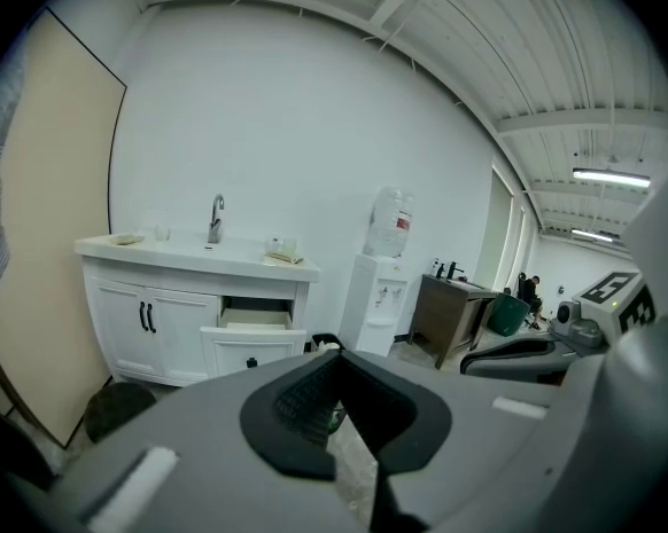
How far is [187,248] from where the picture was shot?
72.5 cm

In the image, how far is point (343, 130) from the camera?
3.204 feet

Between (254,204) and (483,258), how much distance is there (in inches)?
122.65

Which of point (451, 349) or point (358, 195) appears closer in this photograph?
point (358, 195)

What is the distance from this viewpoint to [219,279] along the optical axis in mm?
539

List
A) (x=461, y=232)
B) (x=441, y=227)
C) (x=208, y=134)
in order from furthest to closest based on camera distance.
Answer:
(x=461, y=232) → (x=441, y=227) → (x=208, y=134)

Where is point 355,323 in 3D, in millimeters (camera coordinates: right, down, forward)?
(142, 387, 1122)

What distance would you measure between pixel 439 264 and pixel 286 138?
1657 mm

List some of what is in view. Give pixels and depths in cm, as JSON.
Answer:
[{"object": "cabinet", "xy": [177, 276], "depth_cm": 47.9}, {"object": "drawer", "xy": [254, 347], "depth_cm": 42.4}, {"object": "tap", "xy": [217, 218], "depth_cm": 81.6}]

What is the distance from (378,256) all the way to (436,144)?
4.156 ft

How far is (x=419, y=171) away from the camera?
1.255 m

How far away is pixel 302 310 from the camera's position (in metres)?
0.683

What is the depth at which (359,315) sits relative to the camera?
1089mm

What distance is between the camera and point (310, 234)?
1072 mm

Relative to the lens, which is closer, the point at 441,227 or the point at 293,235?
the point at 293,235

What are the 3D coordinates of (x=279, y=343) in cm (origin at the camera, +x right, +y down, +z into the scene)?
(-15.2, 21.4, 44.6)

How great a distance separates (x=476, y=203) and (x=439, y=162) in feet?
2.824

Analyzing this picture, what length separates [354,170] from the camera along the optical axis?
106.9cm
